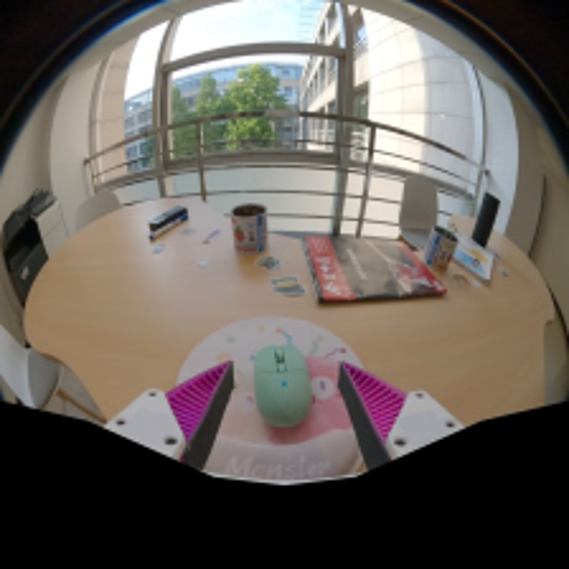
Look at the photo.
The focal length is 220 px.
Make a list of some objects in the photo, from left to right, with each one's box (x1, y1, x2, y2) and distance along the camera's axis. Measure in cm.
1. mint green computer mouse: [254, 345, 312, 427]; 19.6 cm
2. sticker: [257, 257, 282, 269]; 43.4 cm
3. sticker: [272, 277, 300, 292]; 38.6 cm
4. red and black magazine: [305, 236, 447, 302]; 41.3 cm
5. white chair: [399, 175, 437, 249]; 126.0 cm

